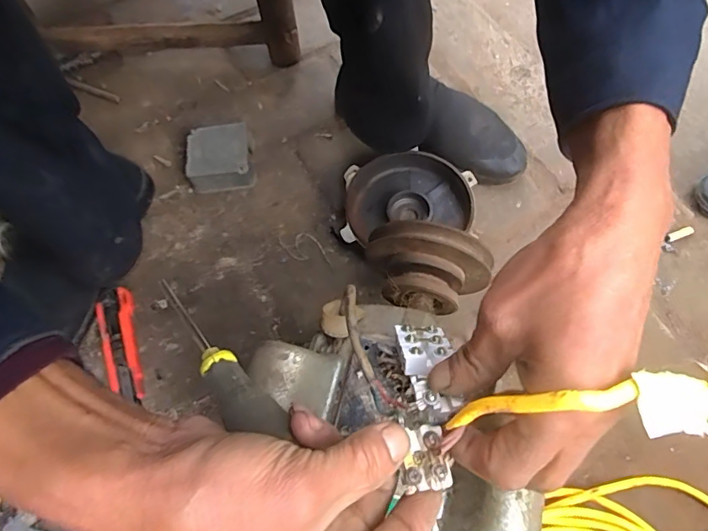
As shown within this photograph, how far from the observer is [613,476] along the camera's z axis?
43.9 centimetres

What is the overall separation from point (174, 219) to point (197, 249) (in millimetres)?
54

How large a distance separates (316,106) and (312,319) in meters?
0.309

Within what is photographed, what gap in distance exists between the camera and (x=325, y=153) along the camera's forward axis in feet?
2.031

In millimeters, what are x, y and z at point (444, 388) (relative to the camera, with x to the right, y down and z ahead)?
(48, 64, 243)

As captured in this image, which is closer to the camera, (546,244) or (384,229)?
(546,244)

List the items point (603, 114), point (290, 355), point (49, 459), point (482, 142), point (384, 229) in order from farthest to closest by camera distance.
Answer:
1. point (482, 142)
2. point (384, 229)
3. point (290, 355)
4. point (603, 114)
5. point (49, 459)

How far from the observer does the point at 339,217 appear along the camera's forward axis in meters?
0.581

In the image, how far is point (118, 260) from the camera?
45.0 cm

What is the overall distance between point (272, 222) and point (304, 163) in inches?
3.72

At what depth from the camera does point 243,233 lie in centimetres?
57.2

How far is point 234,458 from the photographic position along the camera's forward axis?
18.7cm

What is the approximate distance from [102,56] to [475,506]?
0.753 m

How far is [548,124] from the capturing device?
2.047 feet

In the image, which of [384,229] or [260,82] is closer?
[384,229]

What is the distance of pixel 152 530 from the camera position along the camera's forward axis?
176 mm

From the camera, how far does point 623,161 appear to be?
197mm

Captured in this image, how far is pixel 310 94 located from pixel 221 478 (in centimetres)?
57.7

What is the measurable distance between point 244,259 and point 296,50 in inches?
12.78

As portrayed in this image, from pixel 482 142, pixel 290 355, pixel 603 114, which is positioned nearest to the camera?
pixel 603 114

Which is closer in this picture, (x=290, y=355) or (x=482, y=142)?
(x=290, y=355)

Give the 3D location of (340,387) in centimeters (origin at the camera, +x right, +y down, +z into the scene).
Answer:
(-0.8, 8.5, 33.1)

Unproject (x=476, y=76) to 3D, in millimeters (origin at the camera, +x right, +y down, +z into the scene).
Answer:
(180, -277, 677)
